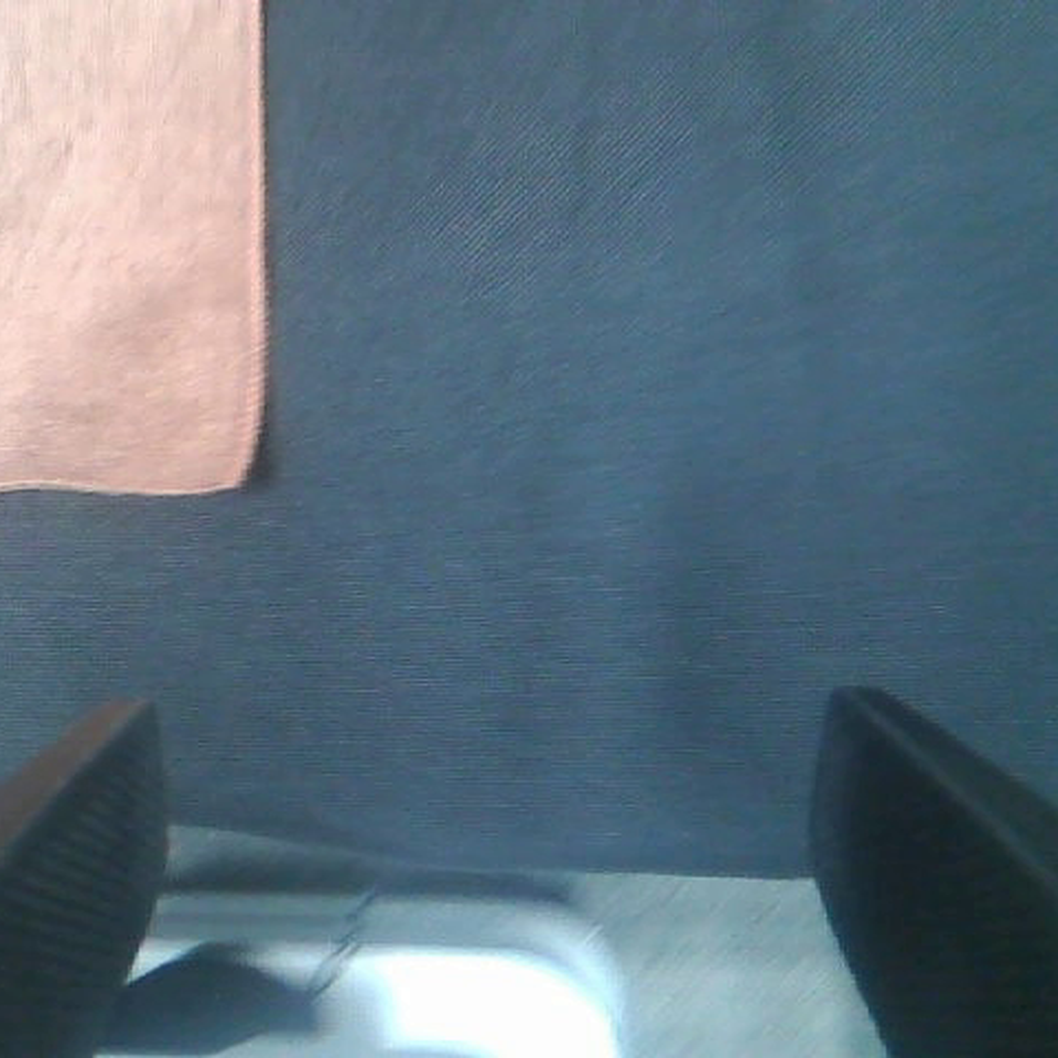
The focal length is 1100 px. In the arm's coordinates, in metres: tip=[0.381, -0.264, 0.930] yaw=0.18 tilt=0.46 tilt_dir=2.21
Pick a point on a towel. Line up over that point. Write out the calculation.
Towel: at (23, 181)
Spot straight below the gripper: (607, 636)
Gap right in the image ≈ -0.185 m
Gap up in the image ≈ 0.138 m
Image right, in the arm's axes = (cos(yaw), sin(yaw)) = (cos(0.18), sin(0.18)) = (0.984, 0.179)
Image up, in the arm's axes = (-sin(yaw), cos(yaw)) = (-0.179, 0.984)
Move = gap right · image right + gap up · image up = -0.185 · (0.984, 0.179) + 0.138 · (-0.179, 0.984) = (-0.207, 0.103) m
New position = tip + move = (0.381, -0.264) + (-0.207, 0.103) = (0.174, -0.161) m
Length of the move = √((-0.207)² + 0.103²) = 0.231 m
Already lined up (within 0.02 m)? 0.231 ≥ 0.02, so no
